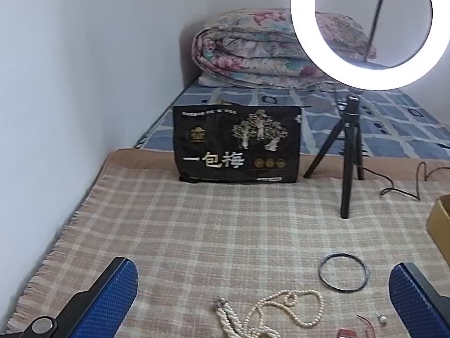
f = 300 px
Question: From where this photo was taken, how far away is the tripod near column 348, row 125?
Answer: 49.8 cm

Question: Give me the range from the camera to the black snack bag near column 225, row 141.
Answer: 55.0 cm

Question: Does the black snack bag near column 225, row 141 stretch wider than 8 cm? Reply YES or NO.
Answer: YES

